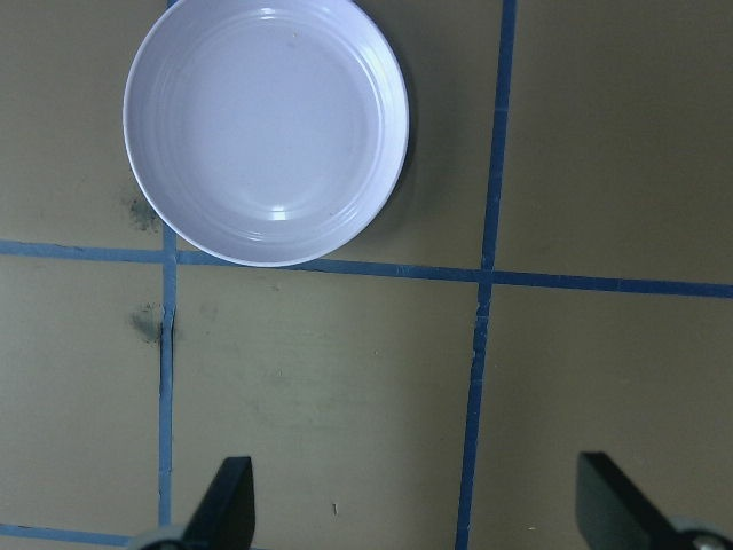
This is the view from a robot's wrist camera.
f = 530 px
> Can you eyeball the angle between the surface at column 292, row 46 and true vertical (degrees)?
approximately 88°
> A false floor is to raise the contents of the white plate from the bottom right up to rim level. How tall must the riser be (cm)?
approximately 2.1 cm
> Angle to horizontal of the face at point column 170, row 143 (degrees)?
approximately 24°
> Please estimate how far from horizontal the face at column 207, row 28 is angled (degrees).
approximately 31°
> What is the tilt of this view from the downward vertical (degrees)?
approximately 8°
